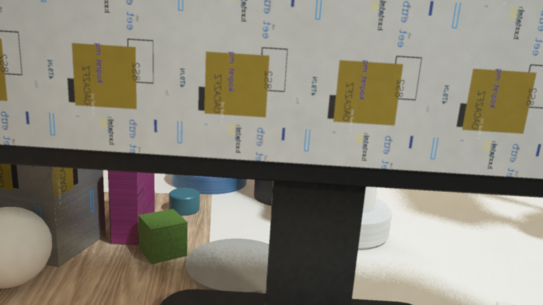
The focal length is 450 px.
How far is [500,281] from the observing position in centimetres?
43.5

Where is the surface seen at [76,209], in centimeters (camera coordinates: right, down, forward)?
(-18.5, 5.4, 42.4)

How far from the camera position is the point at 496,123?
24.4cm

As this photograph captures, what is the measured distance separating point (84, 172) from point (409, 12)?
13.07 inches

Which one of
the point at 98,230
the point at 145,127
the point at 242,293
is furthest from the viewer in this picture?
the point at 98,230

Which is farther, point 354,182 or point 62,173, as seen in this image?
point 62,173

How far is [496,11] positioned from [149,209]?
396 mm

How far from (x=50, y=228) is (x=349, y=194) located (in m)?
0.282

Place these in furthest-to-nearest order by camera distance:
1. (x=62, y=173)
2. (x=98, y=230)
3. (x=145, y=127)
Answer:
(x=98, y=230), (x=62, y=173), (x=145, y=127)

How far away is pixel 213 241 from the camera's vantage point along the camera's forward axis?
1.574ft

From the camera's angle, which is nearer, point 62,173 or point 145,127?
point 145,127

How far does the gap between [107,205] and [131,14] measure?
0.373 meters

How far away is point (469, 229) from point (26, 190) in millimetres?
491

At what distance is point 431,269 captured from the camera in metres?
0.450

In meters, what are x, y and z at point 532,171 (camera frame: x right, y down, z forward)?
(0.146, 0.011, 0.251)

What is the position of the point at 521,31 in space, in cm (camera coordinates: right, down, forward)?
(12.9, -6.3, 23.1)

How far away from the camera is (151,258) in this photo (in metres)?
0.424

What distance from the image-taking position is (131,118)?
0.246 meters

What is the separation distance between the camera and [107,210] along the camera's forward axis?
1.764ft

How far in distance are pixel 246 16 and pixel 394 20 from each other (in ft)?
0.251

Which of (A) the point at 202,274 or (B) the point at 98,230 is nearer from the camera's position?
(A) the point at 202,274

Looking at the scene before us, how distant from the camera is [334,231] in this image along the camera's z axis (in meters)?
0.273

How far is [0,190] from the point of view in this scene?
0.405m
